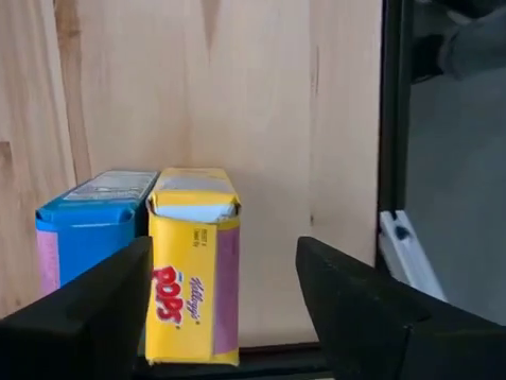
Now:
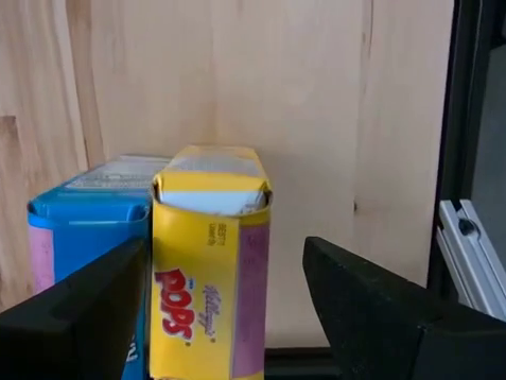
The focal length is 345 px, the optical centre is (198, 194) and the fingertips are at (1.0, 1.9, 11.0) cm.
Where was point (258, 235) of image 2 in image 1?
[231, 237]
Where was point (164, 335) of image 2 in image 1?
[158, 321]
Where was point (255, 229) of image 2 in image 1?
[228, 233]
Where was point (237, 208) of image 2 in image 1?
[214, 217]
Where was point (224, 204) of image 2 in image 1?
[204, 214]
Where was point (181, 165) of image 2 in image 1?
[168, 184]
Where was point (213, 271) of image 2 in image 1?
[197, 266]
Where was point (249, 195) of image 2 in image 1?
[223, 207]
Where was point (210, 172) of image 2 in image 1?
[192, 190]
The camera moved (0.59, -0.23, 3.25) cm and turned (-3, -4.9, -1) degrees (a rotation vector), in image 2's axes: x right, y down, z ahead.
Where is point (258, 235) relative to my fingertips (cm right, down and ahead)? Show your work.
Match in image 1: (231, 237)
Lens distortion: small
Corrected for the turn = (231, 237) rotated by (3, 4.9, 1) degrees = (260, 220)
Disparity in y = 220 − 235 = -15 px
Pixels from centre = 220 − 194 = 26 px
Depth = (focal length × move down − pixels from centre × move ahead) / disparity = (345 × (-0.23) − 26 × 3.25) / (-15) = (-79.35 − 84.5) / (-15) = -163.85 / (-15) = 10.9 cm
Right of the camera = (x − centre x) × depth / focal length = (258 − 198) × 10.9 / 345 = 1.9 cm
Down from the camera = (y − centre y) × depth / focal length = (235 − 194) × 10.9 / 345 = 1.3 cm
Offset = (right, down, depth) − fingertips = (1.9, 1.3, 10.9) − (1.0, 1.9, 11.0) = (0.9, -0.6, -0.1) cm
If I closed now, would that point be between the fingertips? yes
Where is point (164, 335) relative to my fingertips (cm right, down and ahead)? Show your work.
Match in image 1: (158, 321)
Lens distortion: small
Corrected for the turn = (158, 321) rotated by (3, 4.9, 1) degrees = (186, 300)
Disparity in y = 300 − 335 = -35 px
Pixels from centre = 300 − 194 = 106 px
Depth = (focal length × move down − pixels from centre × move ahead) / disparity = (345 × (-0.23) − 106 × 3.25) / (-35) = (-79.35 − 344.5) / (-35) = -423.85 / (-35) = 12.1 cm
Right of the camera = (x − centre x) × depth / focal length = (164 − 198) × 12.1 / 345 = -1.2 cm
Down from the camera = (y − centre y) × depth / focal length = (335 − 194) × 12.1 / 345 = 4.9 cm
Offset = (right, down, depth) − fingertips = (-1.2, 4.9, 12.1) − (1.0, 1.9, 11.0) = (-2.2, 3.0, 1.1) cm
If I closed now, would that point be between the fingertips? no
